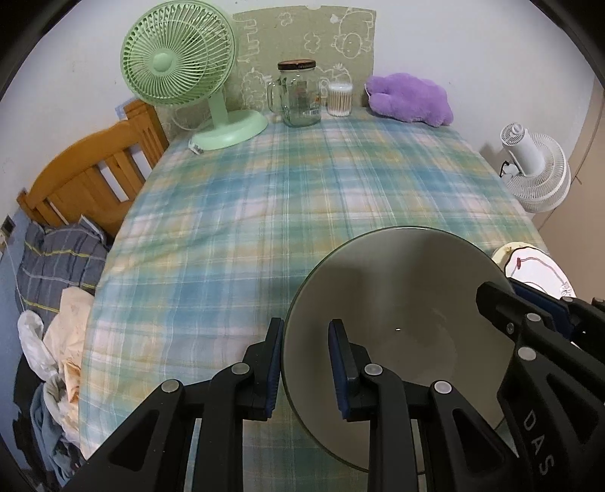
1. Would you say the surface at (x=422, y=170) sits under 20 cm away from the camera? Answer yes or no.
No
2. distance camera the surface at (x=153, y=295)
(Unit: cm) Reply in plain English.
Estimated at 22.3 cm.
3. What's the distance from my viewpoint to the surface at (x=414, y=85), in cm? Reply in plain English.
That's 36.3 cm.
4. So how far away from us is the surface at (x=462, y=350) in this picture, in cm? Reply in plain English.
11.8 cm.
